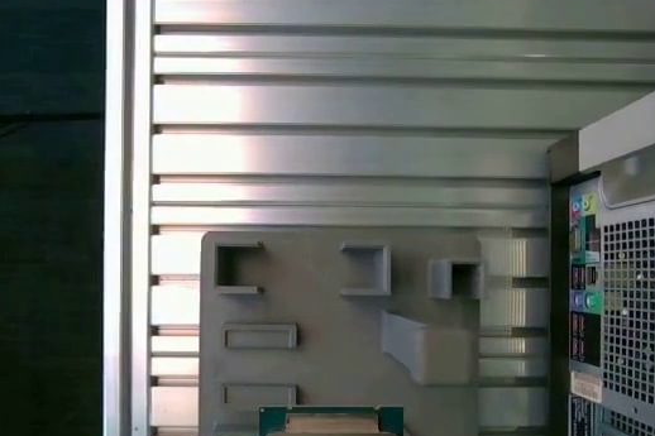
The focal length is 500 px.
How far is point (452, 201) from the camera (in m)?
0.40
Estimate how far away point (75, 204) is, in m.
1.21
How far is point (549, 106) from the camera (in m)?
0.40
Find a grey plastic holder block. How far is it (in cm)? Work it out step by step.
Pixel: (239, 335)
Opposite edges: (223, 336), (296, 336)
Size in pixels = 296 - 223 = 73 px
Physical size ≈ 5.5 cm
Depth = focal length × physical size / size in pixels = 500 × 5.5 / 73 = 37.7 cm
